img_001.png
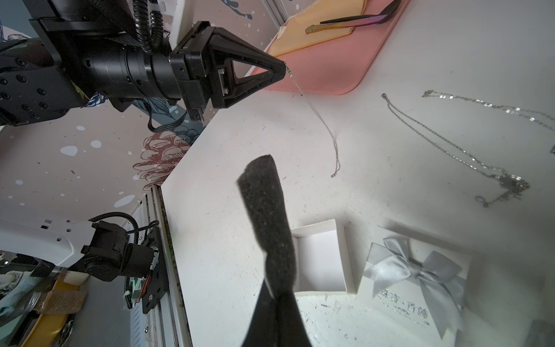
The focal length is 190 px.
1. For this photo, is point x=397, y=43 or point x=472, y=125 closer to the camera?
Going with point x=472, y=125.
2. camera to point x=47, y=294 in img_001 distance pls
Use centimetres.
I'd say 54.3 centimetres.
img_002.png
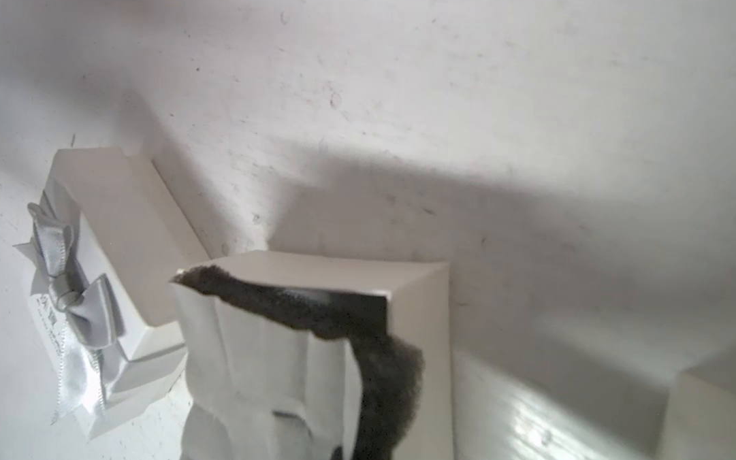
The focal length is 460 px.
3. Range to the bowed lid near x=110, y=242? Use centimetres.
It's roughly 15.2 centimetres from the lens.
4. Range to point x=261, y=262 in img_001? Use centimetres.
30.3 centimetres or so.
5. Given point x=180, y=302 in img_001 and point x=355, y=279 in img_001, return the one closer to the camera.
Point x=355, y=279 in img_001 is closer.
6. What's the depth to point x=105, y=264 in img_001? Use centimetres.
Roughly 36.8 centimetres from the viewpoint.
